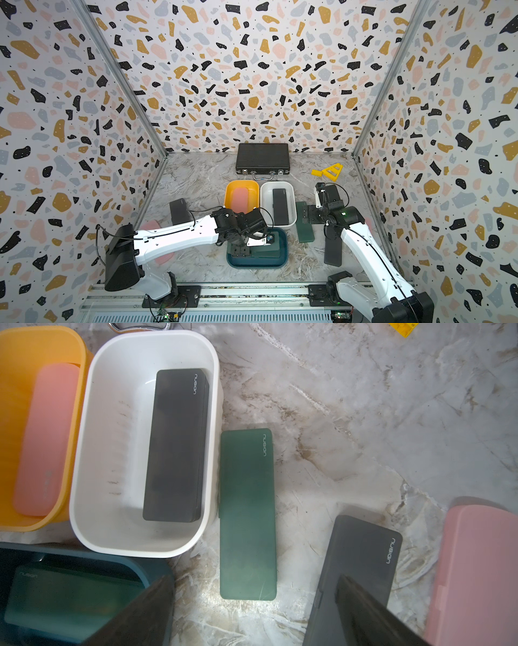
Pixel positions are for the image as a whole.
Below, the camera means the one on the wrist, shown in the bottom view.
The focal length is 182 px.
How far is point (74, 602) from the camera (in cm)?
22.7
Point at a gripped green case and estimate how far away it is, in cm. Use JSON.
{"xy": [64, 596], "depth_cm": 22.9}
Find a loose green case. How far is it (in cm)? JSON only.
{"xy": [246, 516], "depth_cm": 22.5}
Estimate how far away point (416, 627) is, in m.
0.22
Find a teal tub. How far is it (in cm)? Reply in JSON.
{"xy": [84, 551], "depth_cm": 19.8}
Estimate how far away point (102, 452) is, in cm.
23.5
